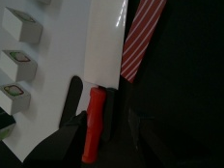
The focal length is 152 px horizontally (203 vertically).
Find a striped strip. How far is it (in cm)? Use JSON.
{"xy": [143, 35], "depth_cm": 16.3}
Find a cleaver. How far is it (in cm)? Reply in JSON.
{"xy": [100, 91], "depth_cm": 18.8}
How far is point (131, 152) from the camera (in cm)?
19.7
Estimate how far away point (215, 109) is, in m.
0.153
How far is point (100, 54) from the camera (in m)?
0.193
